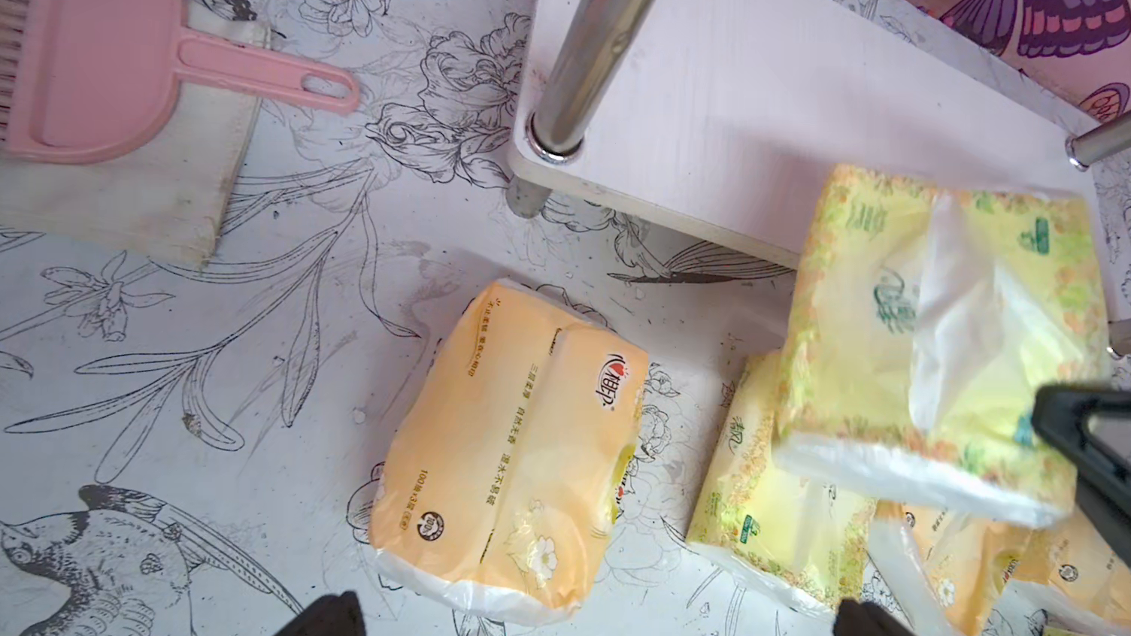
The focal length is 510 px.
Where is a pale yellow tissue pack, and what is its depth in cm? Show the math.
Location: (516, 438)
Edge pixels: (408, 414), (615, 498)
Size in the image = sqrt((615 - 408)^2 + (498 - 414)^2) = 223 px
Actual size ≈ 10.1 cm
Distance = focal length * actual size / size in the image = 510 * 10.1 / 223 = 23.1 cm
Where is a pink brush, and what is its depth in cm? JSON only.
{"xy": [50, 46], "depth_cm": 22.3}
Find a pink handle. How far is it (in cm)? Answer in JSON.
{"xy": [245, 69], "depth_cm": 25.7}
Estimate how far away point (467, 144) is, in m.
0.304
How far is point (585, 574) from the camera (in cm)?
23.1
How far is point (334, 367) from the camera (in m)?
0.251
